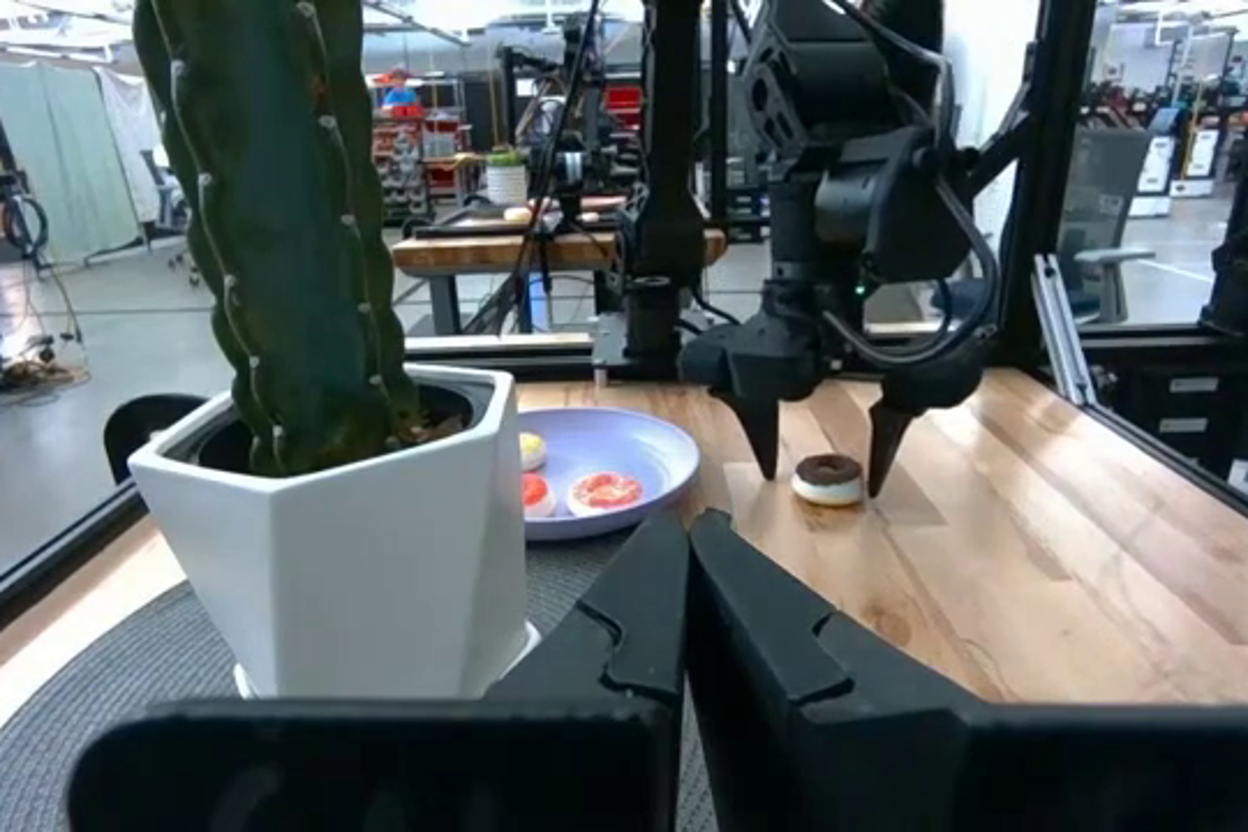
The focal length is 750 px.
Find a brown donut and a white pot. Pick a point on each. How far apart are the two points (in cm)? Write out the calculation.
Brown donut: pixel (833, 470), depth ≈ 50.2 cm
White pot: pixel (354, 565), depth ≈ 25.1 cm
Difference across the image ≈ 23.1 cm
Depth difference = 50.2 - 25.1 = 25.1 cm
Straight-line distance = sqrt(difference across the image^2 + depth difference^2) = sqrt(23.1^2 + 25.1^2) = 34.1 cm
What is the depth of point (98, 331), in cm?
367.3
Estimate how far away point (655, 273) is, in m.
0.716
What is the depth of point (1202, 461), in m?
0.807
